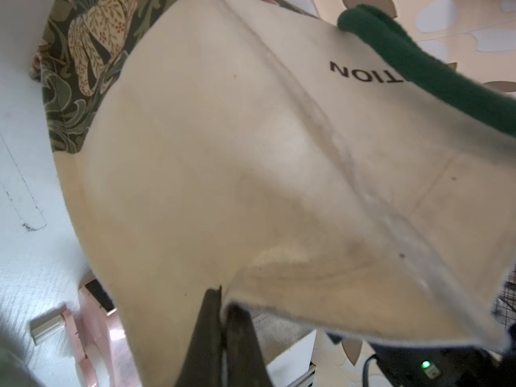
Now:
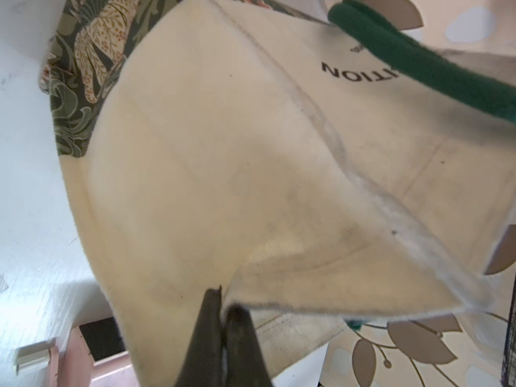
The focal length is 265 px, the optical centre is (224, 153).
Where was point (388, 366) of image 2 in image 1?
hidden
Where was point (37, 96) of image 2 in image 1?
hidden
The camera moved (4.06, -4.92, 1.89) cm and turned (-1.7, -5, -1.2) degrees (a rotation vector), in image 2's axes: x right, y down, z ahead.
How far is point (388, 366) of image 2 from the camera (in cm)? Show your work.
In image 1: hidden, so can't triangulate
Depth by eye ≈ 65.0 cm
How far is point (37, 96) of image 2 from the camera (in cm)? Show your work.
In image 1: hidden, so can't triangulate
Depth by eye ≈ 18.8 cm
